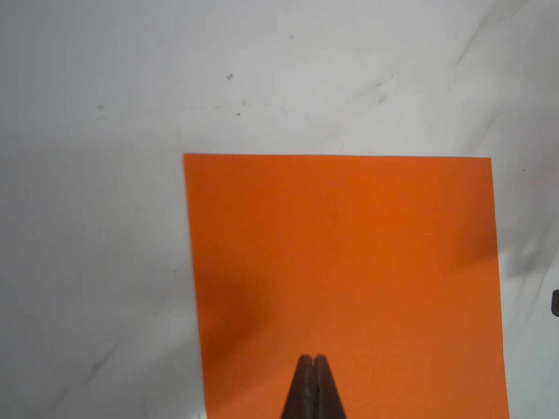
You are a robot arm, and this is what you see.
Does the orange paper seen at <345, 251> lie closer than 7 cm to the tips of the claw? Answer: Yes
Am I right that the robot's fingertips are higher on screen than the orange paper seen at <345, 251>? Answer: No
